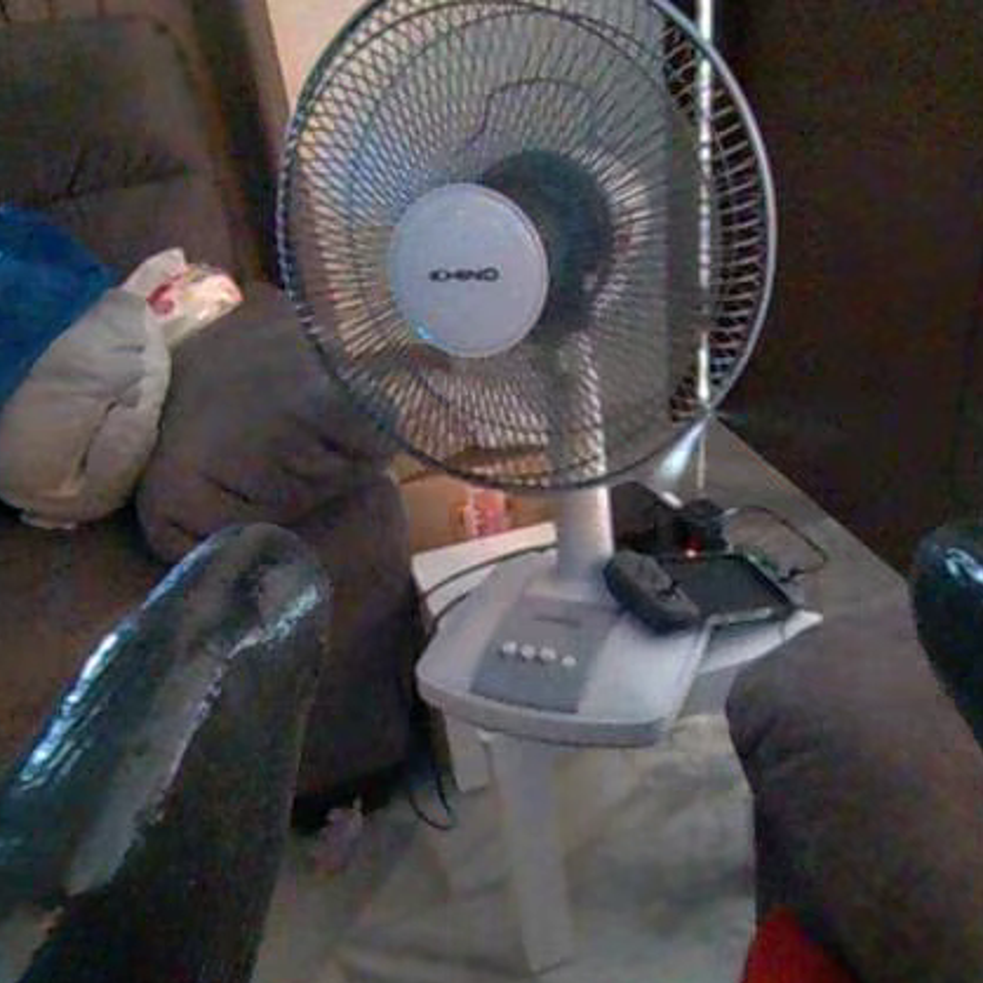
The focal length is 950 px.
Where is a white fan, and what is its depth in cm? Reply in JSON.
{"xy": [523, 257], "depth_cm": 56.1}
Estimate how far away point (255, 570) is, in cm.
8.8
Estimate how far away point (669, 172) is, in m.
0.59
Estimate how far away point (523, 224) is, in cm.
55.3
